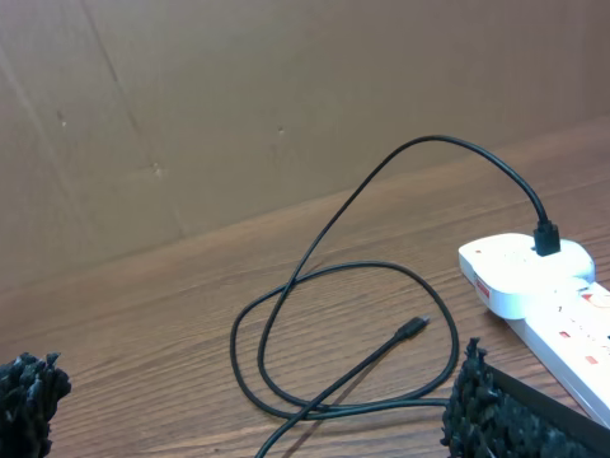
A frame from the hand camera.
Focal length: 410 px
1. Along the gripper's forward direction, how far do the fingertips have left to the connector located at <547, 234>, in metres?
0.179 m or so.
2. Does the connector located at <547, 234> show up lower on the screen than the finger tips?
No.
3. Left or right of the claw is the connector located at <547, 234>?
Going by the photo, right.
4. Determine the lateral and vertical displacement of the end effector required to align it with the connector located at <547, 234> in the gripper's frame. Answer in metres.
Move 0.195 m right and 0.048 m down.
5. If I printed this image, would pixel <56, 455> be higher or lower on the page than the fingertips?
In the image, pixel <56, 455> appears lower than the fingertips.
